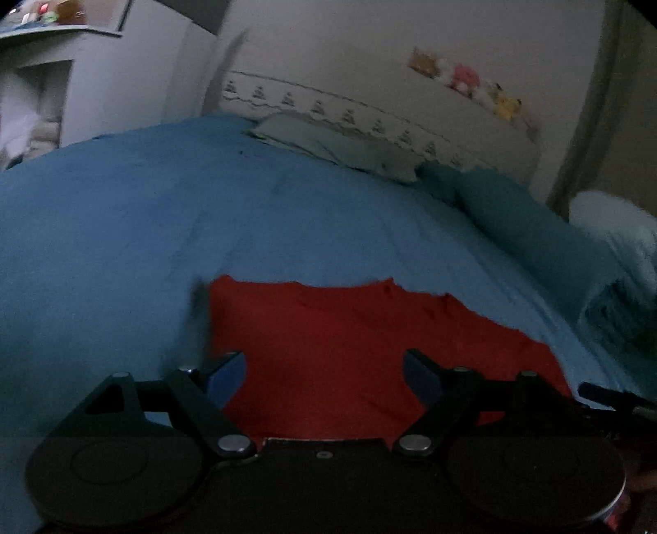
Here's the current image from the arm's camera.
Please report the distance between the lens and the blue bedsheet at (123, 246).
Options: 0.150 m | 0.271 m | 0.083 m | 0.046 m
0.271 m
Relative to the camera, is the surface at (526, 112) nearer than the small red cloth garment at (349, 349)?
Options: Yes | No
No
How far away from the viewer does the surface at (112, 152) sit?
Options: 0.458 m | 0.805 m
0.458 m
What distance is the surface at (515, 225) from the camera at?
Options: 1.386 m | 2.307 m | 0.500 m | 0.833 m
0.833 m
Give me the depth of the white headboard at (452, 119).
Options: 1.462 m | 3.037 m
1.462 m
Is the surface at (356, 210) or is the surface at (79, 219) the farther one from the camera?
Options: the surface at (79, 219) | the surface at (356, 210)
the surface at (356, 210)
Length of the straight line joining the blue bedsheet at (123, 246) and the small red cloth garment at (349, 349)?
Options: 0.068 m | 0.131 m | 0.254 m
0.254 m
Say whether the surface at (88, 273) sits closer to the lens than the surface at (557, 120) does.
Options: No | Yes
Yes
